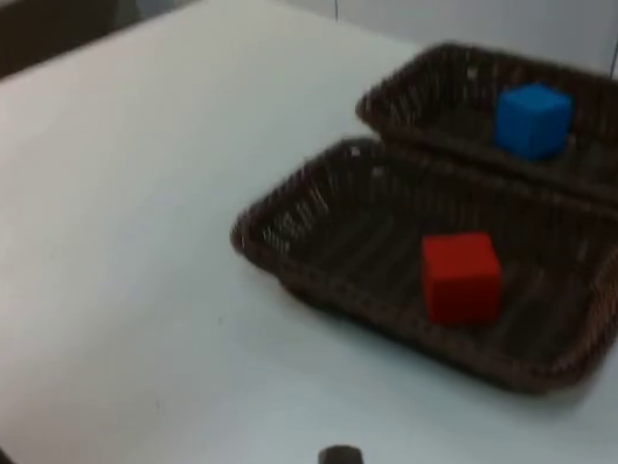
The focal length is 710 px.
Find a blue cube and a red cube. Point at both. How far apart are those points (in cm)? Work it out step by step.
Blue cube: at (532, 120), depth ≈ 65.7 cm
Red cube: at (462, 277), depth ≈ 50.6 cm
Offset in the image plane ≈ 17.5 cm
Depth offset = 65.7 − 50.6 = 15.1 cm
Total distance = √(offset in the image plane² + depth offset²) = √(17.5² + 15.1²) = 23.1 cm
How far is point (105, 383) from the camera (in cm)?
53.1
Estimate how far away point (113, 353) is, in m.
0.554
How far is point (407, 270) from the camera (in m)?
0.587
